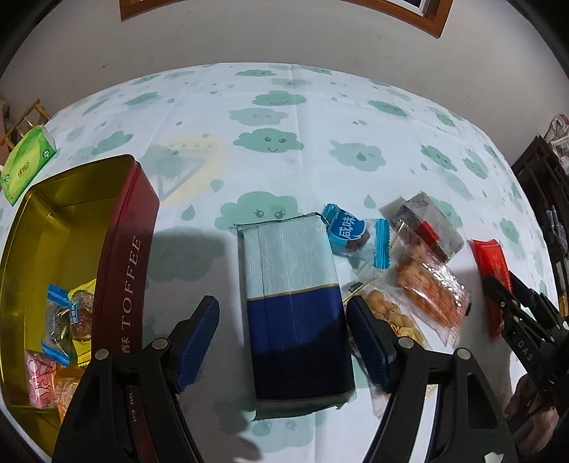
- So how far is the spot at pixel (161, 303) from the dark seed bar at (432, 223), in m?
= 0.206
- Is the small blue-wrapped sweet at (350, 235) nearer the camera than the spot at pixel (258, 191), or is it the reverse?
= small blue-wrapped sweet at (350, 235)
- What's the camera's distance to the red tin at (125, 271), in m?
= 0.104
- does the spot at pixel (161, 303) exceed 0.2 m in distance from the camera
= no
